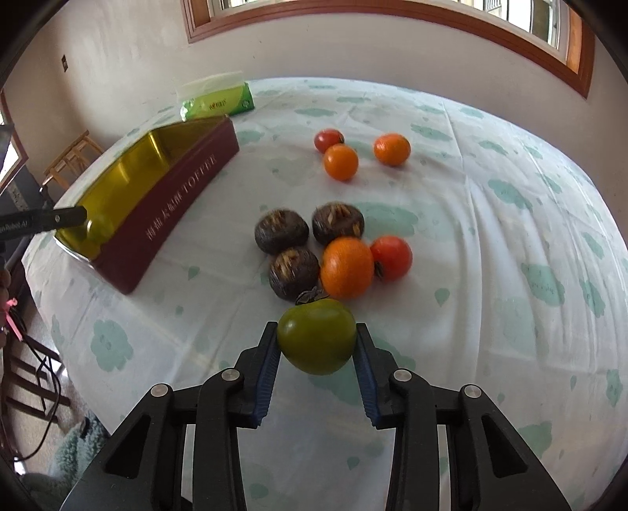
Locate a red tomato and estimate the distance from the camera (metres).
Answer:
(328, 140), 0.239 metres

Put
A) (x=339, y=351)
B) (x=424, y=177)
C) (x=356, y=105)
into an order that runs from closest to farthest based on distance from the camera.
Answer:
(x=339, y=351) < (x=424, y=177) < (x=356, y=105)

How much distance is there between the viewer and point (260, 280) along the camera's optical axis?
17.0 centimetres

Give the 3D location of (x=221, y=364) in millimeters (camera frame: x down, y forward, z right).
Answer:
(63, 137, -59)

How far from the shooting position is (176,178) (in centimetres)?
19.4

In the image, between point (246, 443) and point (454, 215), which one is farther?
point (454, 215)

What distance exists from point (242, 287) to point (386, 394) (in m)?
0.13

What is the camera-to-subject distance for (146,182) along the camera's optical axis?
268mm

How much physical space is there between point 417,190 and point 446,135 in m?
0.18

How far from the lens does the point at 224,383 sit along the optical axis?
0.07 metres

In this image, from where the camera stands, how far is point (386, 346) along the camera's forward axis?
0.456ft

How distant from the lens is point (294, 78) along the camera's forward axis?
0.51 metres

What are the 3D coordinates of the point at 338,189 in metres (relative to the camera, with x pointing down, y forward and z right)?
(-0.073, 0.221, 0.023)

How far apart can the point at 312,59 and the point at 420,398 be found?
3.032ft

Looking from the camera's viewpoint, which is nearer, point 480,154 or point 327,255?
point 327,255

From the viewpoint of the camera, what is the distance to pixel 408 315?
149mm

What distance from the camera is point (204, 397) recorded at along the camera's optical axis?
62 mm

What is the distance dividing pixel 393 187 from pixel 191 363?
228mm
